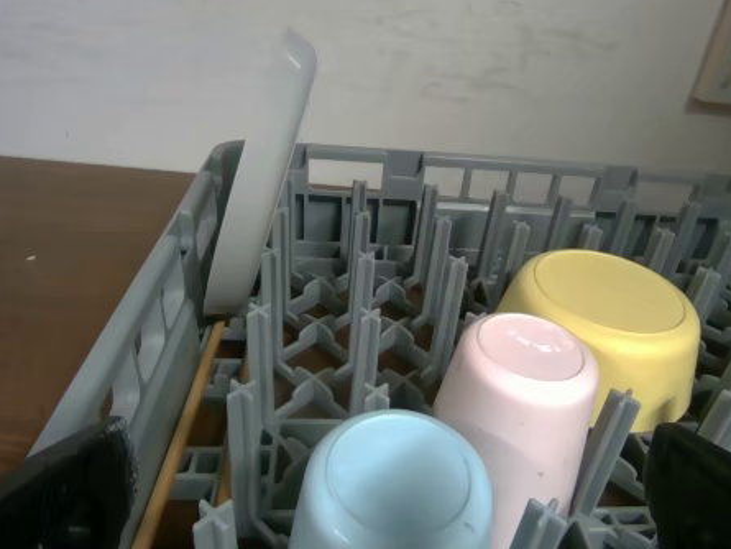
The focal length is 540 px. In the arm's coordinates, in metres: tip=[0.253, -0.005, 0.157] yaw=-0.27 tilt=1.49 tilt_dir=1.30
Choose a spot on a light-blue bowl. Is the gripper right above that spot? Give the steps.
Light-blue bowl: pixel (393, 475)
Spot straight below the gripper: below the image
Offset right in the image: about 0.006 m
Offset up in the image: about 0.041 m
Image right, in the arm's axes = (cos(yaw), sin(yaw)) = (cos(-0.27), sin(-0.27)) = (0.964, -0.267)
Image up, in the arm's axes = (-sin(yaw), cos(yaw)) = (0.267, 0.964)
Move = offset right * image right + offset up * image up = 0.006 * (0.964, -0.267) + 0.041 * (0.267, 0.964) = (0.017, 0.038) m
New position = tip + move = (0.253, -0.005) + (0.017, 0.038) = (0.270, 0.033) m
Length of the move = sqrt(0.017^2 + 0.038^2) = 0.042 m
Lined up (within 0.02 m)? 0.042 >= 0.02, so no
